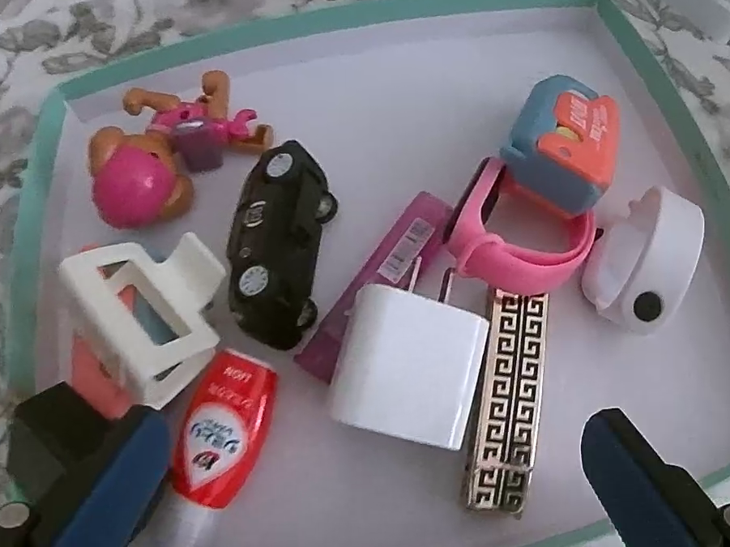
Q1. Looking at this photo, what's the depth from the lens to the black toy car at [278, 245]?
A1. The camera is 0.166 metres from the black toy car at [278, 245].

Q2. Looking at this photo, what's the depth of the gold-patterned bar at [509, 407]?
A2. The camera is 0.154 metres from the gold-patterned bar at [509, 407].

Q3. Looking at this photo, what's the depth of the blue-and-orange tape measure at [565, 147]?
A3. The camera is 0.161 metres from the blue-and-orange tape measure at [565, 147].

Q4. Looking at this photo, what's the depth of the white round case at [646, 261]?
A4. The camera is 0.140 metres from the white round case at [646, 261].

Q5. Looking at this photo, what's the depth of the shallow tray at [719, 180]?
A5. The camera is 0.172 metres from the shallow tray at [719, 180].

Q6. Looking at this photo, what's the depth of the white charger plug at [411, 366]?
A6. The camera is 0.143 metres from the white charger plug at [411, 366].

